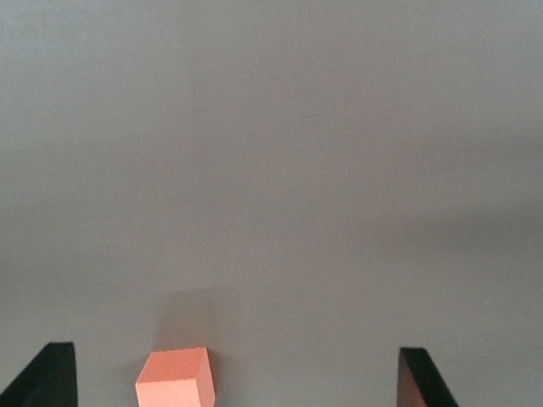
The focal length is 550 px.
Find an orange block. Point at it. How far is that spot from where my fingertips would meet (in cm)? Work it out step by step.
Where the fingertips would meet: pixel (241, 356), depth ~ 16.4 cm
Orange block: pixel (176, 389), depth ~ 51.9 cm
Forward = object depth - fingertip depth = 51.9 - 16.4 = 35.5 cm
Right of the fingertips ~ -8.6 cm
Down from the fingertips ~ 16.1 cm
Total distance = sqrt(forward**2 + right**2 + down**2) = sqrt(35.5**2 + (-8.6)**2 + 16.1**2) = 39.9 cm
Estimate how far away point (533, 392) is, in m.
0.58
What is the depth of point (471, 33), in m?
0.50
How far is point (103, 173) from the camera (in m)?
0.54
